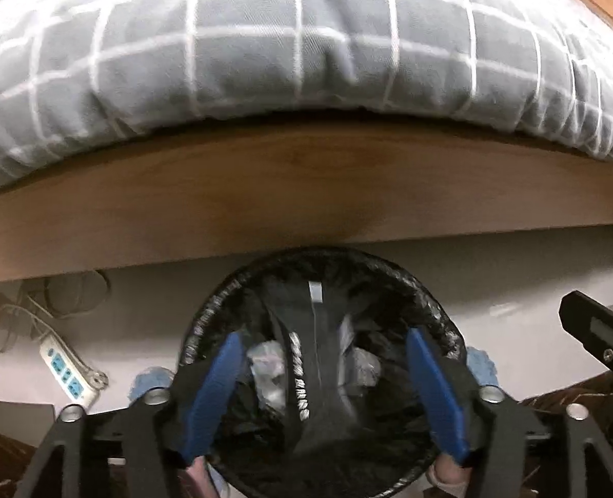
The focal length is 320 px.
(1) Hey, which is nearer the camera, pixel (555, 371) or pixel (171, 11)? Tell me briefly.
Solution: Of pixel (171, 11) and pixel (555, 371), the one nearer the lens is pixel (171, 11).
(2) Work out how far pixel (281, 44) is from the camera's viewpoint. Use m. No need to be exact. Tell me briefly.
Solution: Pixel (281, 44) has a depth from the camera of 0.12 m.
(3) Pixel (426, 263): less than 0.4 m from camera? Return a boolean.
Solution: False
